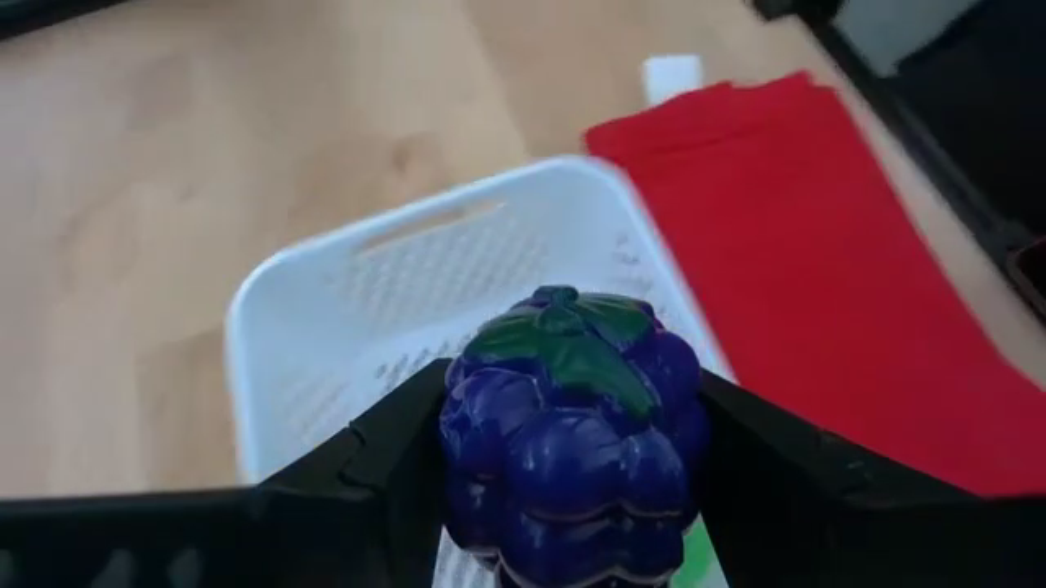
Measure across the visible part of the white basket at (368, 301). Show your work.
Actual span ≈ 15.4 cm
Edge pixels: (225, 359), (672, 260)
Span in pixels = √((672 - 225)² + (359 - 260)²) = 458 px
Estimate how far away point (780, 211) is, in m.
0.26
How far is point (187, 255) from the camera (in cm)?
29.6
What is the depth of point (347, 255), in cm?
19.7
